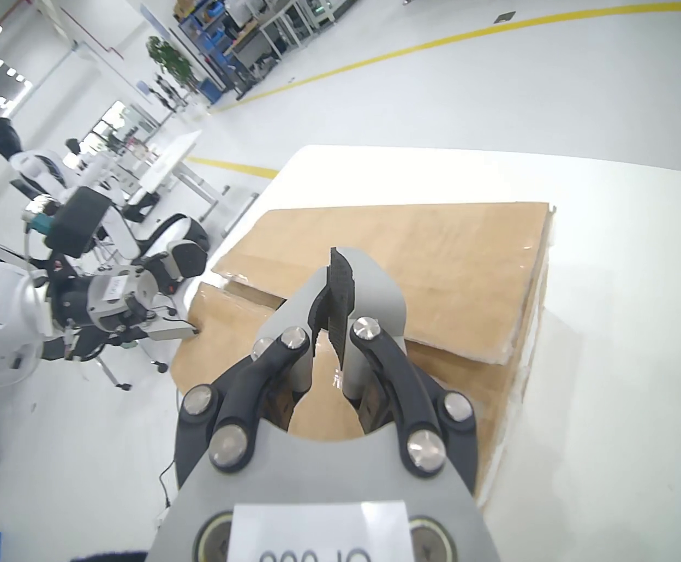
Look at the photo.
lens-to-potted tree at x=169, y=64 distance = 4214 millimeters
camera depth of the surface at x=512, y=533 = 209 millimeters
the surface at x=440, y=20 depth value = 1953 millimeters
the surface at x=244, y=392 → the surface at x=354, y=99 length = 2536 millimeters
